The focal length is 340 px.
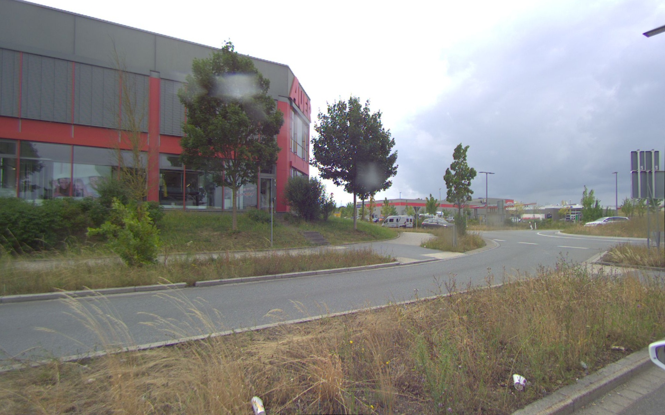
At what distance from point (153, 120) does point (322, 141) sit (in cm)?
1054

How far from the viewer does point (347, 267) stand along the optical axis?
10.3 metres

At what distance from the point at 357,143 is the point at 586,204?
54.0 meters

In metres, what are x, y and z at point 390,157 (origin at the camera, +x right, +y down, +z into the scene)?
(3.33, -3.01, 20.50)

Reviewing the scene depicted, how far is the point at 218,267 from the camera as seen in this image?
8718mm

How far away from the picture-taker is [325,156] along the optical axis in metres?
19.5

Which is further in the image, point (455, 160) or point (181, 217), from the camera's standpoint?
point (455, 160)

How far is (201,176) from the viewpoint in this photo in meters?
23.1

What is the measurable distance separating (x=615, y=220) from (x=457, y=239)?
16.4m

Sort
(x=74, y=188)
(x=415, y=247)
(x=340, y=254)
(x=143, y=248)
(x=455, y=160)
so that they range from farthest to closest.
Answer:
(x=455, y=160) > (x=74, y=188) > (x=415, y=247) > (x=340, y=254) > (x=143, y=248)

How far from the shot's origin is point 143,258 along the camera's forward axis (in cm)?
862

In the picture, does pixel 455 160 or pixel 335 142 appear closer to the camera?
pixel 335 142

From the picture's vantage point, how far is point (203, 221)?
18.0m

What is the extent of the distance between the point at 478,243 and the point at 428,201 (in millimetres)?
57110

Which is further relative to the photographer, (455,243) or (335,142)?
(335,142)

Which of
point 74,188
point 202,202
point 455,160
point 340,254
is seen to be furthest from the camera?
point 202,202

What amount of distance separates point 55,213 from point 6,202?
54.8 inches

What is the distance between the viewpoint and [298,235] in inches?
691

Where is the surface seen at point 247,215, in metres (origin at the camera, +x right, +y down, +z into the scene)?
(-5.35, 0.32, 20.87)

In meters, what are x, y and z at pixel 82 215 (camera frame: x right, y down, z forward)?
(-9.59, 0.19, 12.96)

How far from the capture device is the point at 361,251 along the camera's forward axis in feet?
39.4

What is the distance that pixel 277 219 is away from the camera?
2256cm

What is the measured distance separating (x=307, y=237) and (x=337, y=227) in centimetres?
453
